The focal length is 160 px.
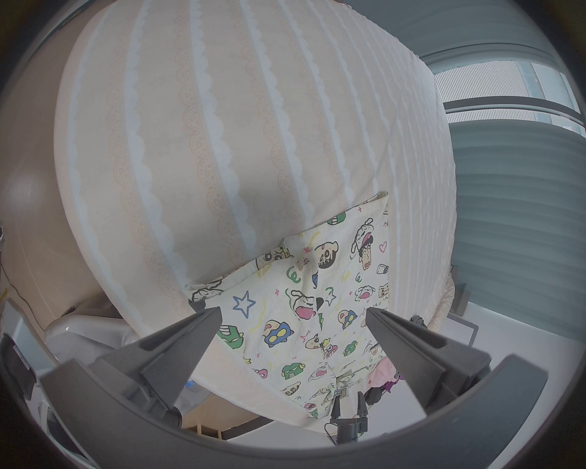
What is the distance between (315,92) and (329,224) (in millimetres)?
185

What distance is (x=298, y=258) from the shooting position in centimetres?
17.7

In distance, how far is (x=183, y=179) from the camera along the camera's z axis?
12.0cm

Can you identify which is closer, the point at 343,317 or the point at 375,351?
the point at 343,317

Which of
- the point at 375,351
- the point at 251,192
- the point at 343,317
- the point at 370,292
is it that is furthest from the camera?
the point at 375,351

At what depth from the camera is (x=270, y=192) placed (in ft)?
0.546

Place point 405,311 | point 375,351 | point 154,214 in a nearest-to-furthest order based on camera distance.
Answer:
point 154,214, point 375,351, point 405,311

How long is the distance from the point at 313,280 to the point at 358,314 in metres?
0.210

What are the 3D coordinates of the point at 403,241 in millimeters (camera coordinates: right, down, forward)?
(281, 16, 353)

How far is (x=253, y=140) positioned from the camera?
146mm

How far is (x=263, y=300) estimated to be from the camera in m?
0.159

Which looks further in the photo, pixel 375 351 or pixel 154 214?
pixel 375 351

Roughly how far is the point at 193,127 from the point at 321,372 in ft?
1.474

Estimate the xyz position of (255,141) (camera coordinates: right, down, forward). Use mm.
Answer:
(-39, -97, 148)

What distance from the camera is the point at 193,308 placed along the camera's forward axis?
126 millimetres

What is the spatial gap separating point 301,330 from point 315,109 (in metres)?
0.304

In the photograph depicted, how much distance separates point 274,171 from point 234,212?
62 millimetres

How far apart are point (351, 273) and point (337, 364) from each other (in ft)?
0.806

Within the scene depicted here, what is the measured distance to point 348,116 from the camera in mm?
205

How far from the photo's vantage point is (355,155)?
0.222 meters

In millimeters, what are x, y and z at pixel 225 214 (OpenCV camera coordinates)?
(-66, -20, 146)

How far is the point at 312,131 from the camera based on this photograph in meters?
0.180

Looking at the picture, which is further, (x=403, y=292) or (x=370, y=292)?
(x=403, y=292)
